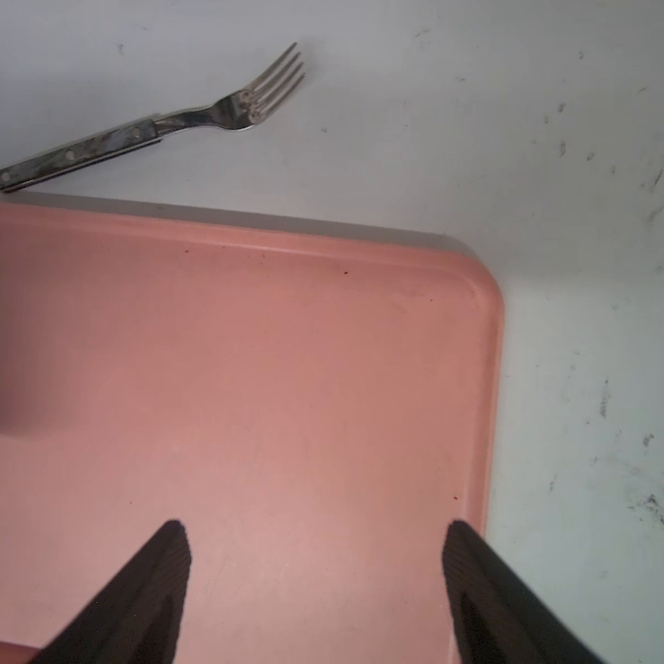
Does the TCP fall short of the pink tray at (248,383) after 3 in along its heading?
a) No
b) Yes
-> b)
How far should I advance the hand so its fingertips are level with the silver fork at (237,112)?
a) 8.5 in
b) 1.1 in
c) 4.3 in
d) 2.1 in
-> a)
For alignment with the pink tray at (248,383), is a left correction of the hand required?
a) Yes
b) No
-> a)
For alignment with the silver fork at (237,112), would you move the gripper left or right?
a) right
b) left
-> b)
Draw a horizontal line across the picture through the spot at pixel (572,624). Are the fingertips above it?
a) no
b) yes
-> b)
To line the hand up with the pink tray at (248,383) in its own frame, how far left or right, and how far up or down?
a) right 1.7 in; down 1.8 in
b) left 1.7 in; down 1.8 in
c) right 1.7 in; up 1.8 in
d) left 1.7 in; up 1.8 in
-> b)
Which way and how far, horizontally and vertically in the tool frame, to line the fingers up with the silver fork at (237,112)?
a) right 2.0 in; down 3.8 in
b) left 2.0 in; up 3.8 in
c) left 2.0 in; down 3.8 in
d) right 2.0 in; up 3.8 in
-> b)
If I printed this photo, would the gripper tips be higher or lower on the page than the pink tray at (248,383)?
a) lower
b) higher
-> a)
